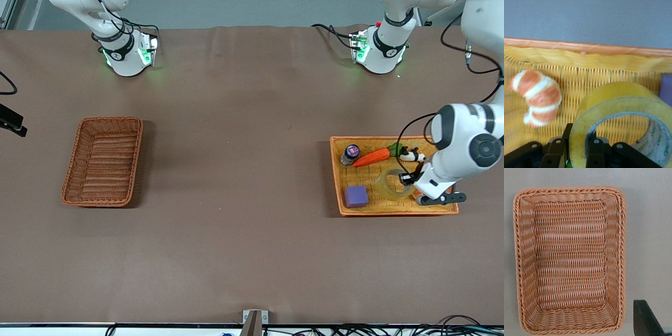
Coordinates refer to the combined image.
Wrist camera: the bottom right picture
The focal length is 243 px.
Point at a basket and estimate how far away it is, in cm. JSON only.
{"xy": [570, 260], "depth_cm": 58.9}
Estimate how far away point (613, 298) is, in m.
0.58
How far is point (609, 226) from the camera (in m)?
0.57
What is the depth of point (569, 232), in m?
0.58
